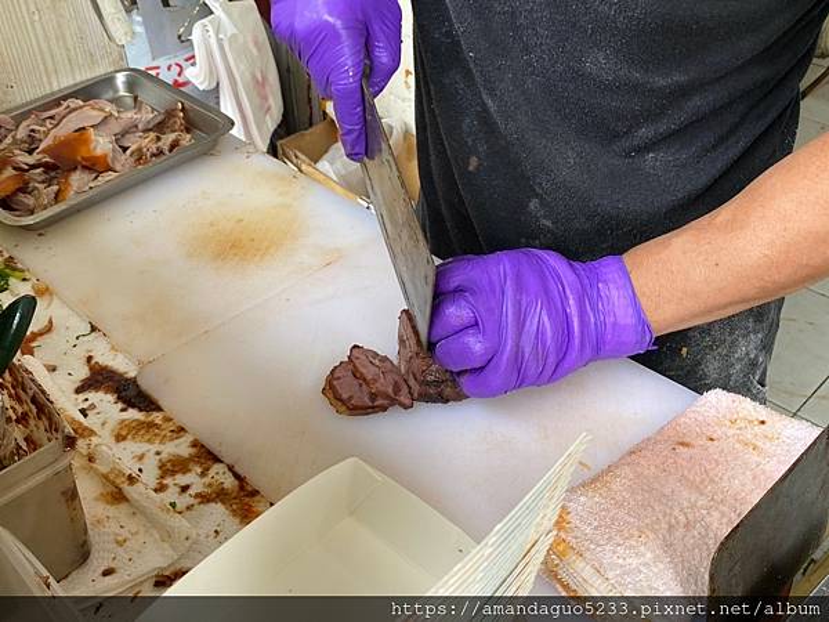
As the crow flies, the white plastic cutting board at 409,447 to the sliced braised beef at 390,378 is 4.7 cm.
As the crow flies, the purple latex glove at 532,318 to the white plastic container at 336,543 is 23.4 cm.
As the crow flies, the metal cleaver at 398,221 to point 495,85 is 17.5 cm.
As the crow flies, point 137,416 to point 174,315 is 11.0 cm.
